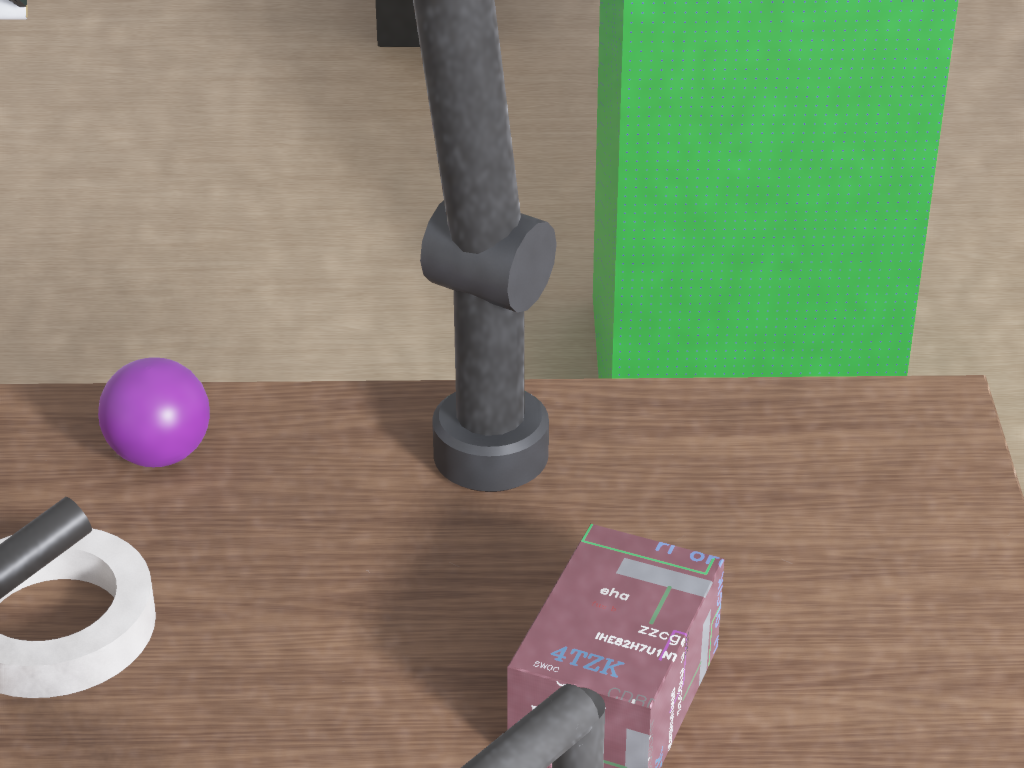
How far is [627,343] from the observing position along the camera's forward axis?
234.9 cm

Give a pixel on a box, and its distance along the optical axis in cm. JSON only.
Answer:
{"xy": [624, 640], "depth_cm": 108.6}

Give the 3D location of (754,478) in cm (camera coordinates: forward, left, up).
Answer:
(129.3, -14.7, -5.7)

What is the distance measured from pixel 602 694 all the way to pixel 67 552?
34.0 cm

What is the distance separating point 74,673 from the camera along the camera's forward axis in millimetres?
1143

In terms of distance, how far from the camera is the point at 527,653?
1.079 metres

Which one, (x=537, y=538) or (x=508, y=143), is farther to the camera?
(x=537, y=538)

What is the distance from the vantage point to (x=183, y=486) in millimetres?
1289

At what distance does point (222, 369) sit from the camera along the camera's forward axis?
2.713m

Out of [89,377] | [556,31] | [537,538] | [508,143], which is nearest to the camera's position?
[508,143]

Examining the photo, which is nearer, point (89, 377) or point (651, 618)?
point (651, 618)

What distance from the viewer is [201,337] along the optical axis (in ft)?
9.084

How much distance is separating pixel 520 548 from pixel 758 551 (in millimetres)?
139

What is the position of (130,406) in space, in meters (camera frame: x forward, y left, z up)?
(1.261, 0.226, -0.013)

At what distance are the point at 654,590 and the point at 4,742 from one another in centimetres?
35.1

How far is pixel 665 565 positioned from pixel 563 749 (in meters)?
0.384

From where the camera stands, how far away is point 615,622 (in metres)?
1.097

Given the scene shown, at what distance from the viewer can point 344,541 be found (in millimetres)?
1248
